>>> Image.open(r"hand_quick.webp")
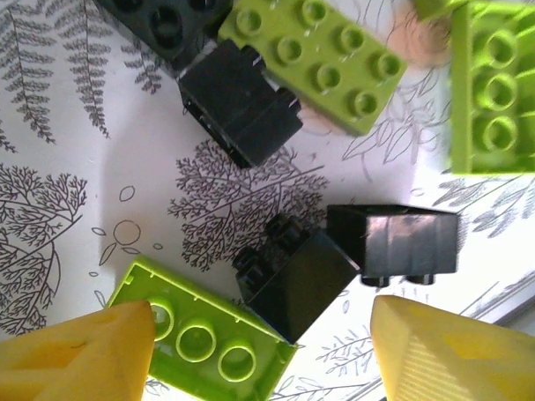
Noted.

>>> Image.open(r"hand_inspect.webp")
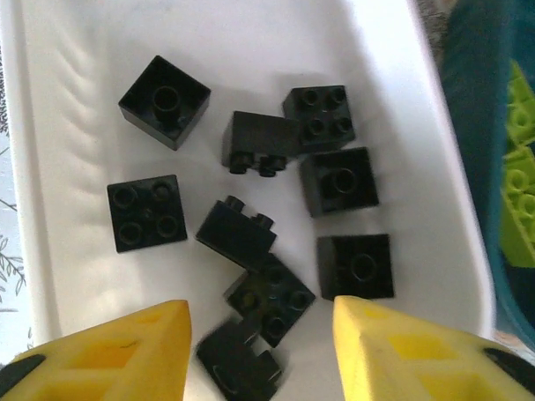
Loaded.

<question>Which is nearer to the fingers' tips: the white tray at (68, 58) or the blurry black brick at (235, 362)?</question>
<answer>Closer one's the blurry black brick.</answer>
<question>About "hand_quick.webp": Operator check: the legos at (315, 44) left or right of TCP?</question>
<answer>Right, as far as I can tell.</answer>
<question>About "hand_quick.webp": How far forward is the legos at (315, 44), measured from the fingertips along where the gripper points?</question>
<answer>Approx. 5.9 cm.</answer>
